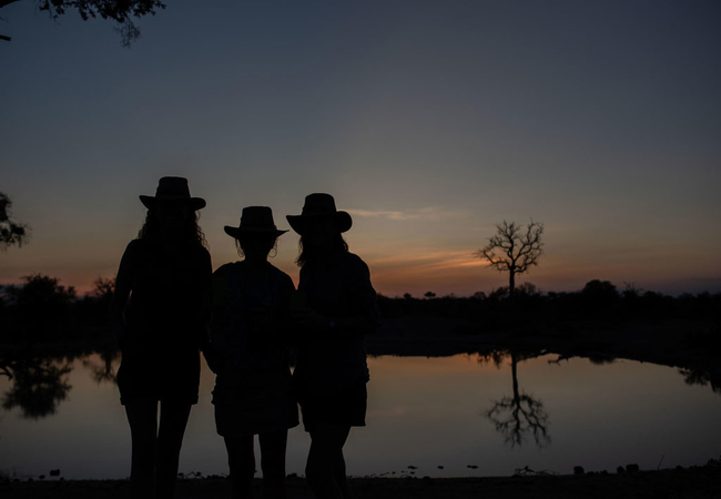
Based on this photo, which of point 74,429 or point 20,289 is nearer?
point 74,429

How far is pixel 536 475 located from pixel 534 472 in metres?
0.72

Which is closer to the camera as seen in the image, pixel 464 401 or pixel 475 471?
pixel 475 471

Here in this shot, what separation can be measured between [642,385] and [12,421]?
13715 millimetres

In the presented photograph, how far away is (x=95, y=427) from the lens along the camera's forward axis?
9836mm

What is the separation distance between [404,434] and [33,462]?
5.43 meters

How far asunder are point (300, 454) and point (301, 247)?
5605mm

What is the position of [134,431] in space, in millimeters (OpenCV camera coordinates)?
(-1149, 929, 2742)

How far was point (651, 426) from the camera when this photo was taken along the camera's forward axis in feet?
29.7

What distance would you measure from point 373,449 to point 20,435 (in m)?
6.26

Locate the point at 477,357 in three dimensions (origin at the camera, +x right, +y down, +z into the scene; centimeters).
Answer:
(446, 413, 2055)

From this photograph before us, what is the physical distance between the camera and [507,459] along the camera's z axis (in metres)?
7.41

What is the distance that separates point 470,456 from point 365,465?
1.52 m

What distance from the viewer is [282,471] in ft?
8.41

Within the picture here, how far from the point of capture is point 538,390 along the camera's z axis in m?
12.6

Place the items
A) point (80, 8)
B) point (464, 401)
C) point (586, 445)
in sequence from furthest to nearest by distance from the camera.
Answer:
point (464, 401), point (586, 445), point (80, 8)

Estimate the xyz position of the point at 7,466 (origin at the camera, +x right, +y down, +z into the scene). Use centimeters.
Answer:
(-490, 301, 747)

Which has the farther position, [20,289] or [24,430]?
[20,289]

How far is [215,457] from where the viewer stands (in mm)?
7703

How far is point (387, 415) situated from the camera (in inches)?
399

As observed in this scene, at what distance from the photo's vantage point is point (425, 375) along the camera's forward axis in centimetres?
1561

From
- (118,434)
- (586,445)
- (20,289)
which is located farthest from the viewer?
(20,289)

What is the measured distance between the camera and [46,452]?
816 cm
